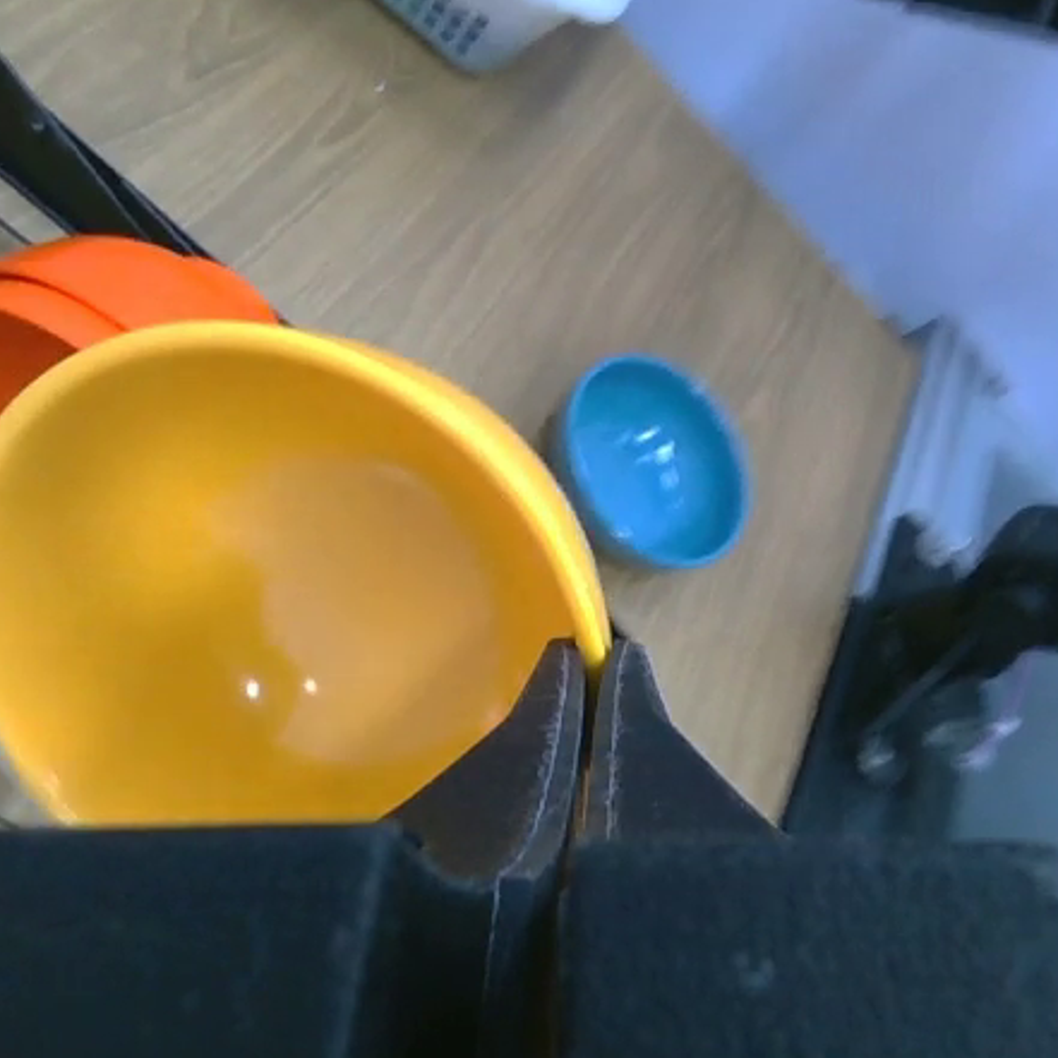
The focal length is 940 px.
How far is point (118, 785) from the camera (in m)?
0.160
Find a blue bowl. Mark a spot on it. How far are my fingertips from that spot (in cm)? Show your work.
Where the fingertips would meet: at (599, 660), depth ~ 14.9 cm
Blue bowl: at (646, 452), depth ~ 52.6 cm
Forward = object depth - fingertip depth = 52.6 - 14.9 = 37.7 cm
Right of the fingertips ~ 1.0 cm
Down from the fingertips ~ -6.9 cm
Straight-line distance = sqrt(forward**2 + right**2 + down**2) = sqrt(37.7**2 + 1.0**2 + (-6.9)**2) = 38.3 cm
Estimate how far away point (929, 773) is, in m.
0.605
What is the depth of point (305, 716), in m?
0.180
